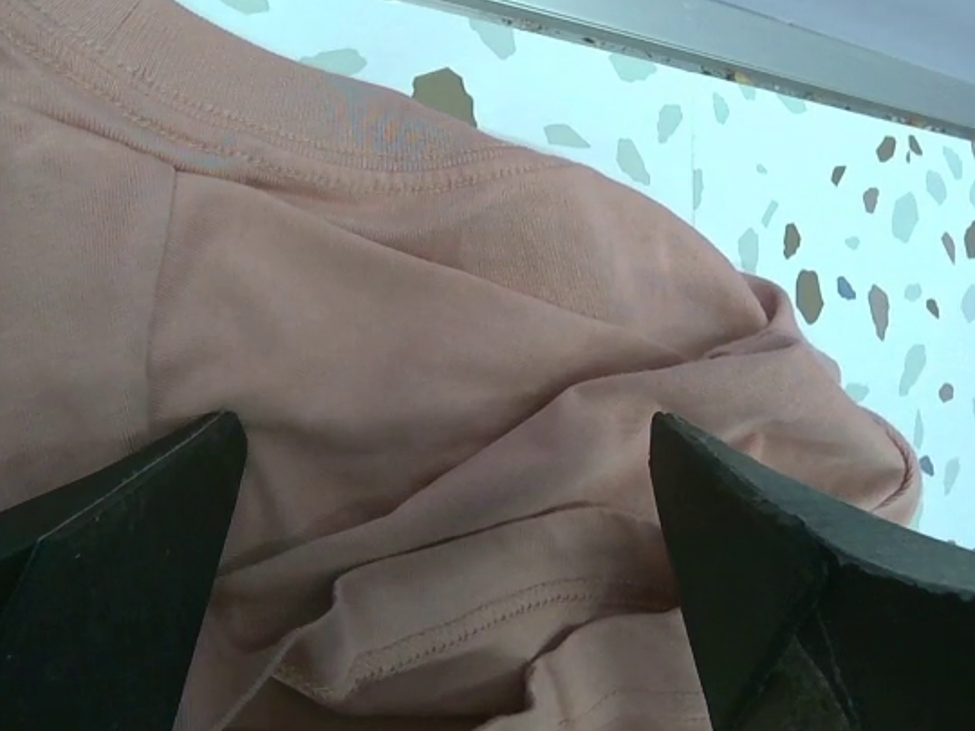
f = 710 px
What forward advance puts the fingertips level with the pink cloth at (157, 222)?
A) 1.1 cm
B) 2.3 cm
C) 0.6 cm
B
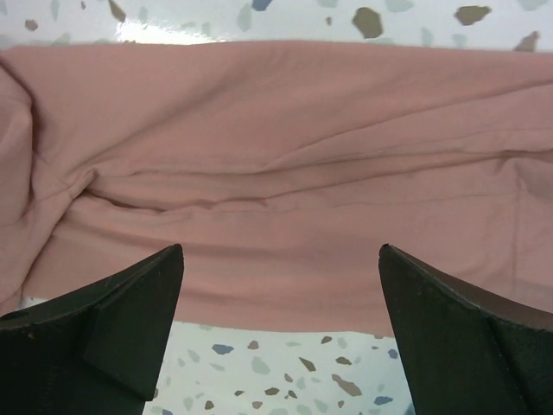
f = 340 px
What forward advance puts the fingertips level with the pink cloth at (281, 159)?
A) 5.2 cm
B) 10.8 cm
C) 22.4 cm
B
